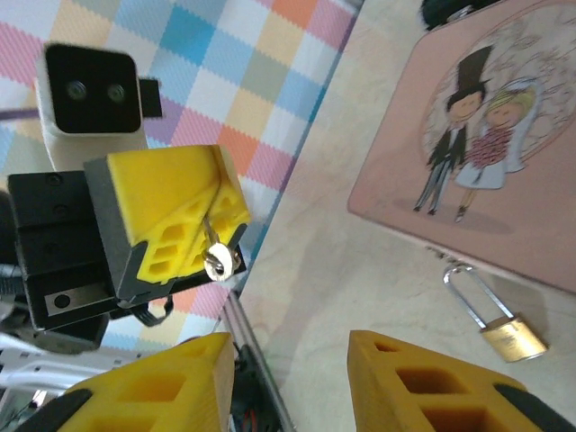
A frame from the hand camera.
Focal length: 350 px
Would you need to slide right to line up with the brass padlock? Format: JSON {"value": true}
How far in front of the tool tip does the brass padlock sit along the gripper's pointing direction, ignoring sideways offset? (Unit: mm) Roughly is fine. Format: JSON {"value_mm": 106}
